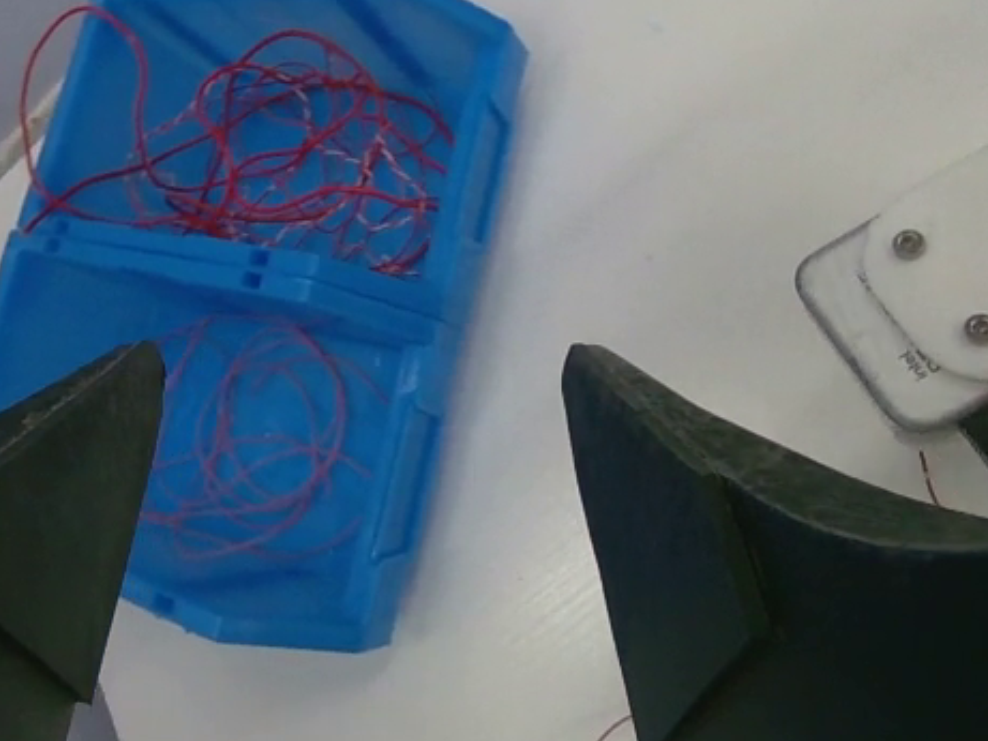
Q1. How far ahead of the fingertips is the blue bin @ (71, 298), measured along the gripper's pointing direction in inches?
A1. About 8.0 inches.

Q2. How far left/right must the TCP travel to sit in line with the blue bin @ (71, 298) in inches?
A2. About 7.0 inches left.

